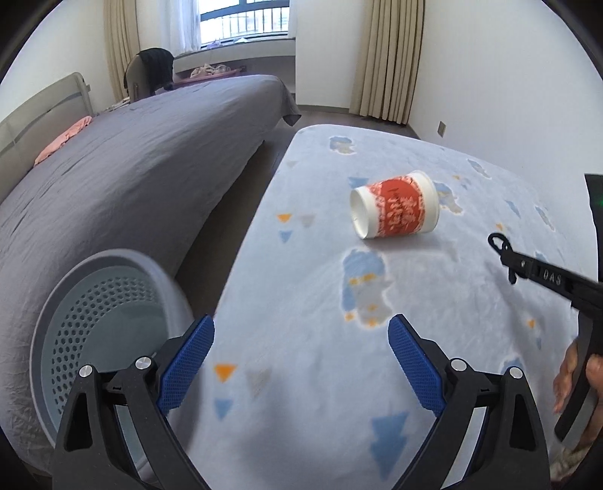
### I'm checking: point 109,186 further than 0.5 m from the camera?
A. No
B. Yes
A

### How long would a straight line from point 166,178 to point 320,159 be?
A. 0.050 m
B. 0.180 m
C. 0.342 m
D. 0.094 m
C

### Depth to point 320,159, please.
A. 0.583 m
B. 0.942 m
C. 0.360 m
C

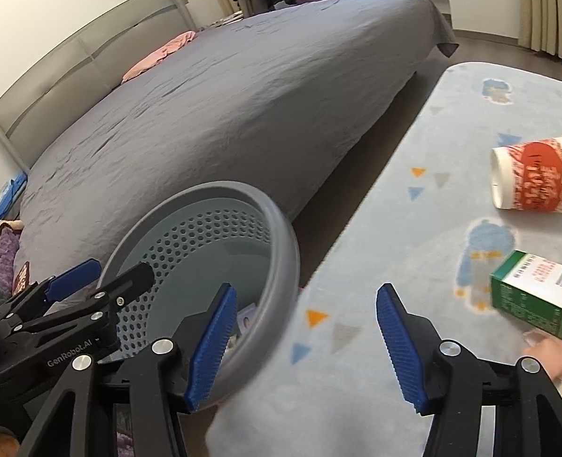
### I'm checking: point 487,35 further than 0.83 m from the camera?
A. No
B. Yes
B

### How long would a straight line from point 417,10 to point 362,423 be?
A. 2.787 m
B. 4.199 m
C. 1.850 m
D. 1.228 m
D

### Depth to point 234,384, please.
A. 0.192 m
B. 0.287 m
A

